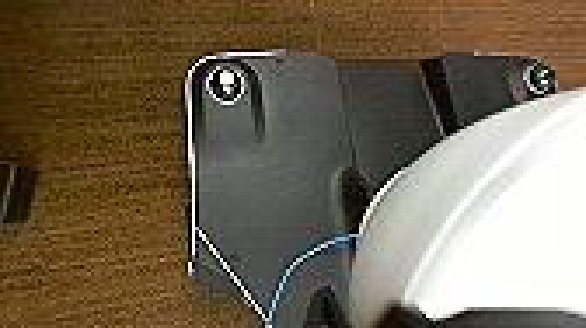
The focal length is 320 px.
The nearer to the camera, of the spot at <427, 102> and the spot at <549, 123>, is the spot at <549, 123>.
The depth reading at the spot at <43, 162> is 636 millimetres.
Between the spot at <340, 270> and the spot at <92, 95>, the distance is 588 millimetres.
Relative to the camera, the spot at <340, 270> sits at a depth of 411 millimetres.
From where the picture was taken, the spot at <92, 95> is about 639 millimetres away.
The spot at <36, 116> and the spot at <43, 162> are 93 millimetres apart.
